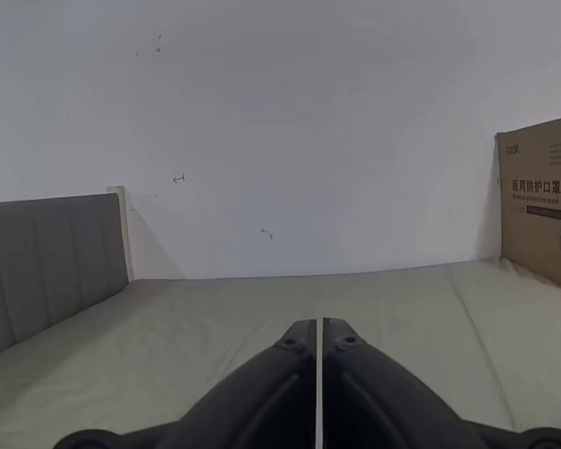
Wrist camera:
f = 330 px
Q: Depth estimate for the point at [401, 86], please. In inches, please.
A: 43.0
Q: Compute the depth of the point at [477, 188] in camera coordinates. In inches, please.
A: 43.8
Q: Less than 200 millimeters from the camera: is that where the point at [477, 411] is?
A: No
